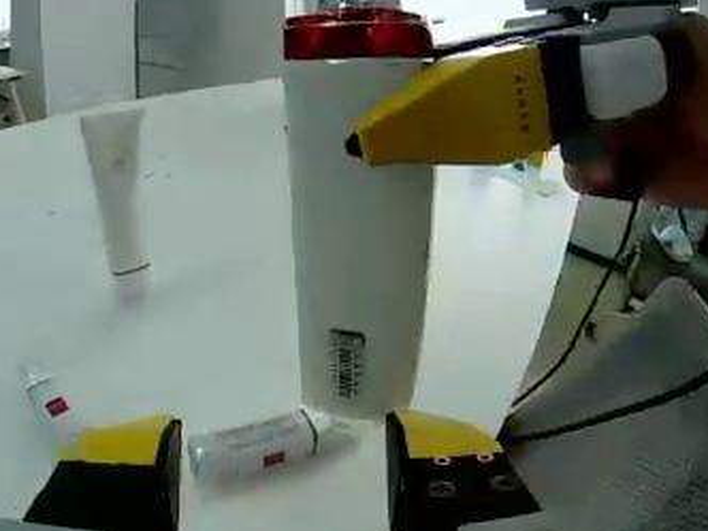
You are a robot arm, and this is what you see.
lens-to-point at (37, 186) distance	22.9 in
more distant: the point at (457, 131) or the point at (606, 254)	the point at (606, 254)
the point at (608, 103) z-depth	4.0 in
lens-to-point at (207, 451) distance	10.0 in
range to the point at (327, 483)	11.0 in
measured distance the point at (207, 451) to the point at (536, 521)	9.2 in
distance from the point at (327, 483) to the point at (457, 131)	10.1 in
the point at (536, 521) depth from viewpoint	2.6 in
